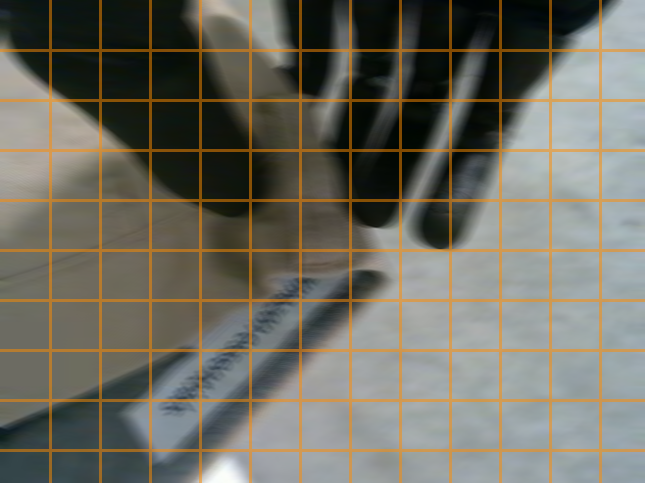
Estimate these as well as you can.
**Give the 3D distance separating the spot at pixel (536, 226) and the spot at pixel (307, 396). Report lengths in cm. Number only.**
37.2

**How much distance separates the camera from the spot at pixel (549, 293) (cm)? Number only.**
49.6

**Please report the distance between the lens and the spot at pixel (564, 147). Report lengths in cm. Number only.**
51.9

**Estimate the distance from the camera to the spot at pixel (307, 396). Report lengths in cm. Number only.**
52.4

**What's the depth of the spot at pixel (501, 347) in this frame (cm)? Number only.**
49.5

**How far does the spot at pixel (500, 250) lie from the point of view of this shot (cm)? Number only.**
51.3

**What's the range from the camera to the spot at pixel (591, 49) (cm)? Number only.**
53.2

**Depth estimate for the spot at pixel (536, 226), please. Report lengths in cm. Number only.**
51.0

